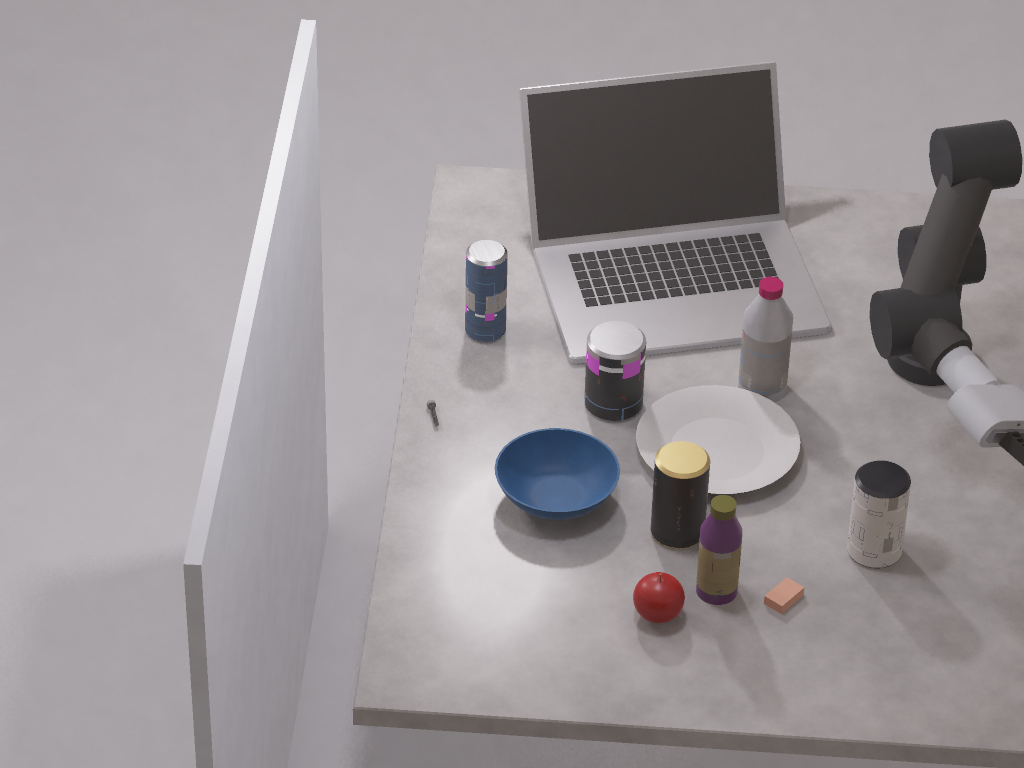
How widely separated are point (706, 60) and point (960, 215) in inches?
82.84

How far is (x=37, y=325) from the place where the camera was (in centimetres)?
541.1

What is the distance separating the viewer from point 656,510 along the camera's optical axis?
3.980m

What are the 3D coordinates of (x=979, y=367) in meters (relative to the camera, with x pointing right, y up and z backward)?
(0.549, 0.019, -3.898)

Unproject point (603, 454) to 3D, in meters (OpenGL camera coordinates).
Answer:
(0.112, -0.087, -4.078)

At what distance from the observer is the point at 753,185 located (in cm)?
446.3

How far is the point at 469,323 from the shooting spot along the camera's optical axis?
14.038ft

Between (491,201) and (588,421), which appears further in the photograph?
(491,201)

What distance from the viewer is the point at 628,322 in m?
4.310

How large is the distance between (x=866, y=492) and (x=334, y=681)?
3.820 feet

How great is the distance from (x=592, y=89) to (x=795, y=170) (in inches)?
56.10

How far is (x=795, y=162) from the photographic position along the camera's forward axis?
5.786 meters

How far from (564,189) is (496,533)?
59.9cm

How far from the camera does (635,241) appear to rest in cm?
444.0

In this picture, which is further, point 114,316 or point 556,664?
point 114,316

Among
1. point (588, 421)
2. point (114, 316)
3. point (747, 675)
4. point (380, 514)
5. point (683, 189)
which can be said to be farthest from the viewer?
point (114, 316)

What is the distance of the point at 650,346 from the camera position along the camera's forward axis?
427.4 centimetres
